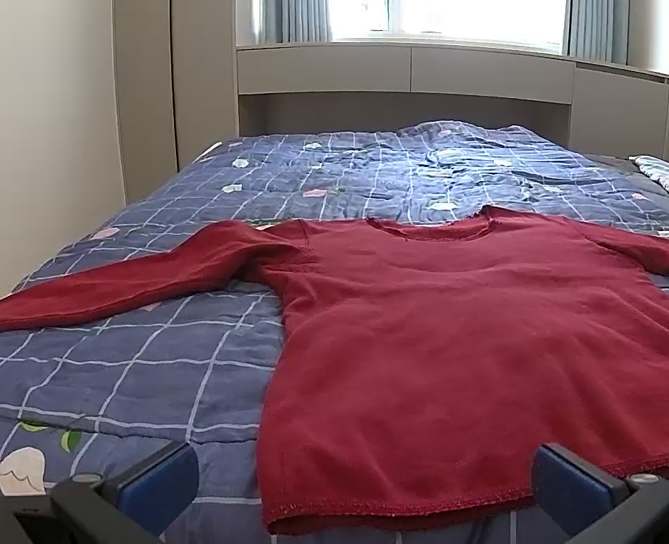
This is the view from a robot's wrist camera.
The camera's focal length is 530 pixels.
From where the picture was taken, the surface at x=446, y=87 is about 78.0 inches away.
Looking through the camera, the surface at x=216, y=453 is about 11.7 inches away.
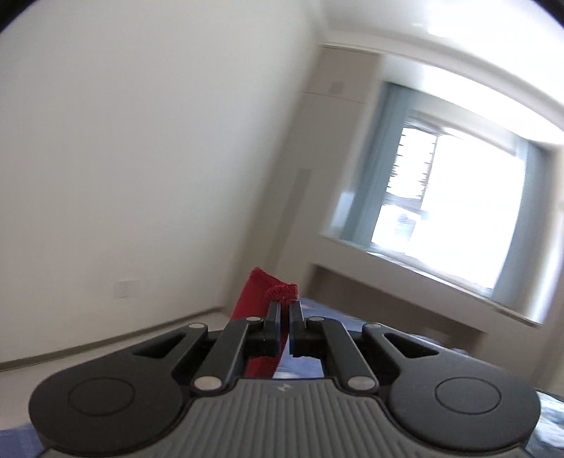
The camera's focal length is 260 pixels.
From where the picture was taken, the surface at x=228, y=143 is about 55.5 inches away.
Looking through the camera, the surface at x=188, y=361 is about 2.8 inches away.
